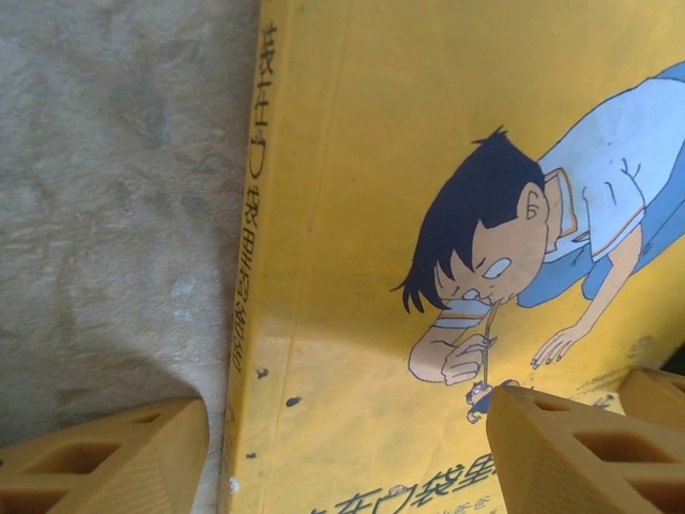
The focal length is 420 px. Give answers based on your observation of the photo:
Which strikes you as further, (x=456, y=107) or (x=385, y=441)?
(x=385, y=441)

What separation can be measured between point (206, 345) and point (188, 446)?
0.071 ft

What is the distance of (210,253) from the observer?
0.074 m

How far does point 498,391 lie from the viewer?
8.7 centimetres

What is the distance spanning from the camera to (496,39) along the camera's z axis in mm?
61

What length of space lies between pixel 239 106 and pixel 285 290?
30 millimetres

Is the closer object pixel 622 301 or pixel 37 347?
pixel 37 347

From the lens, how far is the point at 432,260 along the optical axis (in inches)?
3.07

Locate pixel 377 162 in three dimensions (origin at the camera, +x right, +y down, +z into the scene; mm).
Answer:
(6, -14, 64)

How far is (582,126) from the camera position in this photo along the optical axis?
0.075m

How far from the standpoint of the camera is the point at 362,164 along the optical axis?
0.064 meters

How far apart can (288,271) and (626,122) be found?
0.228ft

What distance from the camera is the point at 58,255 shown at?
0.065 meters

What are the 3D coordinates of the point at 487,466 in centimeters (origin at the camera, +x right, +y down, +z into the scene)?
(4.7, 6.7, 13.1)

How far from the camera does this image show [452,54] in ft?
0.197

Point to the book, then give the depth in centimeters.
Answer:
(353, 268), 7.2 centimeters

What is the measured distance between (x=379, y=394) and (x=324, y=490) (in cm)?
3.3

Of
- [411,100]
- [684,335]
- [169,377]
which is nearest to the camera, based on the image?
[411,100]
